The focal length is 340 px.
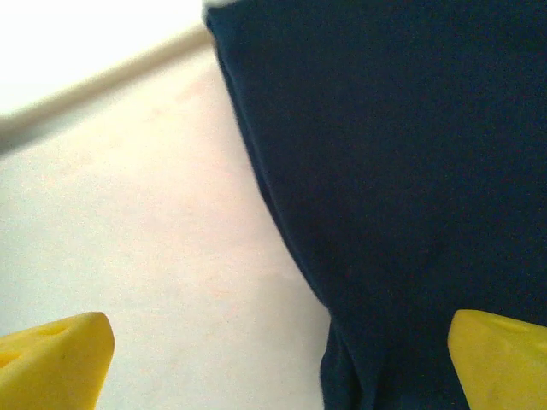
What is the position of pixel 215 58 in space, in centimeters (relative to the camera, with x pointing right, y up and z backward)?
(-3.5, 8.8, -20.2)

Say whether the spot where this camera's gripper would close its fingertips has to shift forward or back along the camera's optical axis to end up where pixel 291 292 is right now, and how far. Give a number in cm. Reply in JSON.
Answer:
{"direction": "forward", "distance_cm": 7.8}

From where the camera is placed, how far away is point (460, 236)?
0.15 m

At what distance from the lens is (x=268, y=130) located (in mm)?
172

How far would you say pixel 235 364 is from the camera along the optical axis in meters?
0.17

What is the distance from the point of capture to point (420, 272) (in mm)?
153

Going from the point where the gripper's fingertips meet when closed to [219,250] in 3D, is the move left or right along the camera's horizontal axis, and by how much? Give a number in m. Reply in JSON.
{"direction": "left", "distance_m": 0.032}

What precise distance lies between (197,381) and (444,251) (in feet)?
0.46

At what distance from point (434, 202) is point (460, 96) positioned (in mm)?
53

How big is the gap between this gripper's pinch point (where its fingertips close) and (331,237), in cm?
7.6

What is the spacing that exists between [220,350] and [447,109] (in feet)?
0.54

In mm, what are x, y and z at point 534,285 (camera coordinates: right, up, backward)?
(111, -35, -141)

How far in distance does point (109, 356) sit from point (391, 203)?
12.7 cm

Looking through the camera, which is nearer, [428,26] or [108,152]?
[428,26]

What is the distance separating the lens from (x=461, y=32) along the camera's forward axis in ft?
0.55

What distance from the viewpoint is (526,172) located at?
149 mm

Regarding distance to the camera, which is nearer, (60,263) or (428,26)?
(428,26)

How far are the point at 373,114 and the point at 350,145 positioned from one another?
0.062 ft

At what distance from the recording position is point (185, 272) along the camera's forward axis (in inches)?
7.38

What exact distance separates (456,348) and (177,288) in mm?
142

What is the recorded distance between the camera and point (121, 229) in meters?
0.20

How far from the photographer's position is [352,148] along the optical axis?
0.16 metres

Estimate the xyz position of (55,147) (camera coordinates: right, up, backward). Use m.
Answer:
(-0.146, 0.038, -0.223)

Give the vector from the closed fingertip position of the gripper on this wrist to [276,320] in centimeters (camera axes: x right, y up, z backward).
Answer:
(0.0, -2.5, -7.8)

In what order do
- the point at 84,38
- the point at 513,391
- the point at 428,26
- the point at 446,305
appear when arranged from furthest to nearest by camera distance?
1. the point at 84,38
2. the point at 428,26
3. the point at 446,305
4. the point at 513,391

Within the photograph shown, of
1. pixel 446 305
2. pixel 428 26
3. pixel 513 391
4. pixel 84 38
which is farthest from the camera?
pixel 84 38

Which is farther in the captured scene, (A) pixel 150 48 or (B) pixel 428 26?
(A) pixel 150 48
